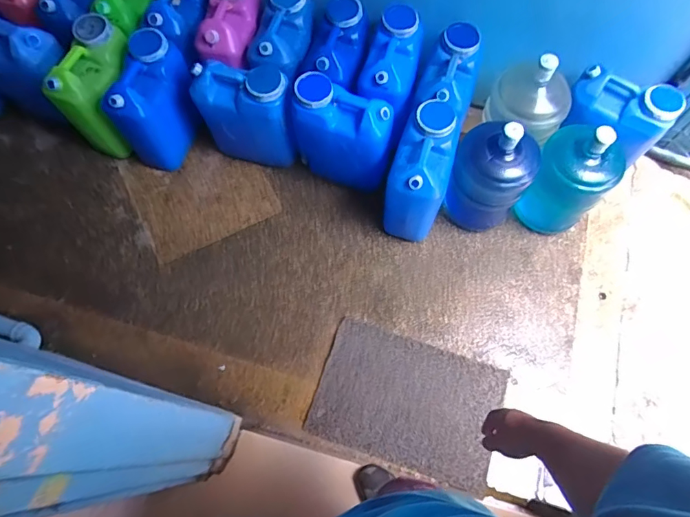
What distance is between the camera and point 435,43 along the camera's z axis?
1539 millimetres

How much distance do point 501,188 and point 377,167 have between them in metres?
0.406

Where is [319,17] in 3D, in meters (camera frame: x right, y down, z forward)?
(-0.087, -0.832, 1.590)

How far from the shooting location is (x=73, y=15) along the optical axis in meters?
1.625

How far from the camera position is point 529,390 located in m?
1.508

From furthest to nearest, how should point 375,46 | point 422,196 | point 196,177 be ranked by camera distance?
1. point 196,177
2. point 375,46
3. point 422,196

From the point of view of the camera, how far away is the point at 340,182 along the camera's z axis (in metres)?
1.727

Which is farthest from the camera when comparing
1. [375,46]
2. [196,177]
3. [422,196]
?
[196,177]

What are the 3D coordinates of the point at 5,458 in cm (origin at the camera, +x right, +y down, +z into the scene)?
(-31.8, 18.7, 44.0)

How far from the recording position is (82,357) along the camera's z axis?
1568mm

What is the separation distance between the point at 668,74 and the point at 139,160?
184.6 cm

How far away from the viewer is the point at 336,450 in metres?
1.432

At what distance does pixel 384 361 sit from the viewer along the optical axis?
152.6 centimetres

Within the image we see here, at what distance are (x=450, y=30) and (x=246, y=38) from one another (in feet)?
2.275

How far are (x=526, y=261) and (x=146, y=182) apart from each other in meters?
1.449

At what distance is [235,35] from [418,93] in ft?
2.146

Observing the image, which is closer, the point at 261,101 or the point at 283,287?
the point at 261,101

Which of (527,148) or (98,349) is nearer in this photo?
(527,148)

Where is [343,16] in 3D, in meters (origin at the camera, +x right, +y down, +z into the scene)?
(-0.003, -0.829, 1.573)

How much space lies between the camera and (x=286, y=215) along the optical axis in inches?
68.04

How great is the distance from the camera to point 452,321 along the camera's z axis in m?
1.581

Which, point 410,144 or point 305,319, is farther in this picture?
point 305,319

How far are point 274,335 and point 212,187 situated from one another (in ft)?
2.060
